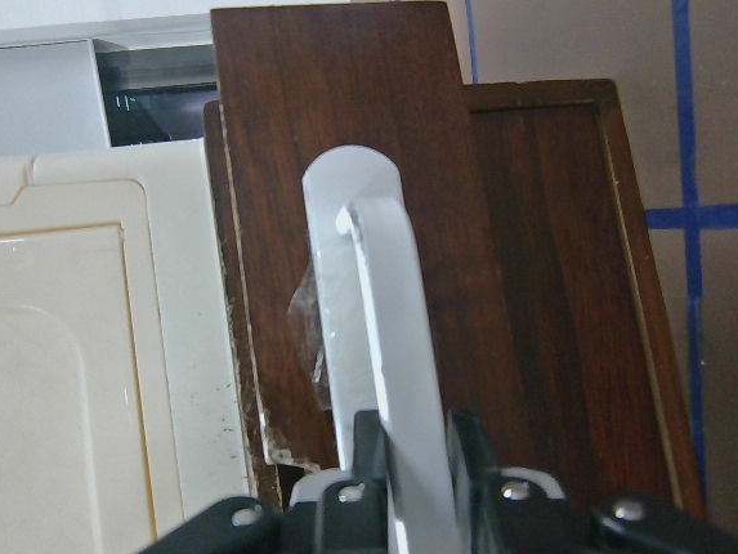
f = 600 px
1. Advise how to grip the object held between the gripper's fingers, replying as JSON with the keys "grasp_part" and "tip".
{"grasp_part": "the raised bar", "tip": "Close the fingers on both sides of the bar and keep a steady, firm hold."}
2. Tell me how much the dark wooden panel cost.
Can't tell from the photo.
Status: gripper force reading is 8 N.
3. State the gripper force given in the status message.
8 N
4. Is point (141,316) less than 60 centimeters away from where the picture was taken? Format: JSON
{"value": true}
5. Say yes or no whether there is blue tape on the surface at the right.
Yes, blue strips that look like tape cross on the surface at the right.
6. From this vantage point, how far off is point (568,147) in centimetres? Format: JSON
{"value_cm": 29.9}
